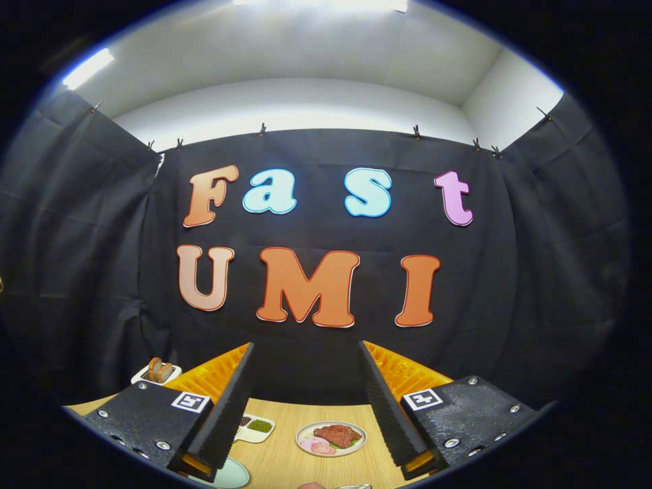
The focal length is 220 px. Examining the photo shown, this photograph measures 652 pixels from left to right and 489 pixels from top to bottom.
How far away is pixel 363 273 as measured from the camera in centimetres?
79.9

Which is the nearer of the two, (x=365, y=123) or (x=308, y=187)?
(x=308, y=187)

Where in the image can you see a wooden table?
(282, 462)

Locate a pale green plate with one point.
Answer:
[231, 474]

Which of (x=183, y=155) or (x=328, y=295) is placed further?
(x=183, y=155)

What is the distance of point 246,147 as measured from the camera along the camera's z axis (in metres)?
0.94

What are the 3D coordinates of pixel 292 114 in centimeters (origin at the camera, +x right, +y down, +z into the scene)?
(-16.3, -81.1, 100.2)

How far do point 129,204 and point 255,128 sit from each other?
79.6 centimetres

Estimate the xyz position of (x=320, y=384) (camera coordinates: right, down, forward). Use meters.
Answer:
(-0.008, 0.642, 0.730)

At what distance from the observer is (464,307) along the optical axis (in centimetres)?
75.1

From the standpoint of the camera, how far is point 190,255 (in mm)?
855

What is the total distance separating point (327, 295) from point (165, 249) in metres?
0.81

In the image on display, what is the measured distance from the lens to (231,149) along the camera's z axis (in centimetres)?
94.5

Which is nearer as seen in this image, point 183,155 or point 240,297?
point 240,297

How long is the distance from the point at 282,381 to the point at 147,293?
31.27 inches

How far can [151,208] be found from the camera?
879mm

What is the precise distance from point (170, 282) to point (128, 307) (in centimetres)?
28.9

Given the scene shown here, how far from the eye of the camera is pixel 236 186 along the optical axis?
905mm

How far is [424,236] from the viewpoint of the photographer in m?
0.81
